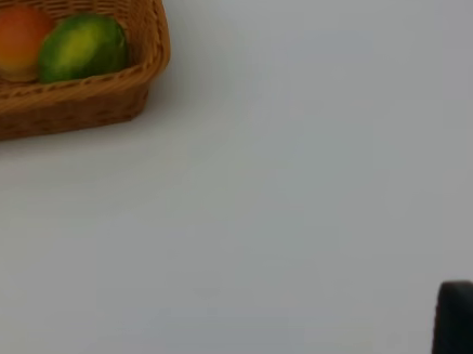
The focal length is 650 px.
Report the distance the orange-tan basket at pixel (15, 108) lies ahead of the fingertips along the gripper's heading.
14.0 in.

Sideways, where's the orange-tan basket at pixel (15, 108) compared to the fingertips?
Left 4.4 in.

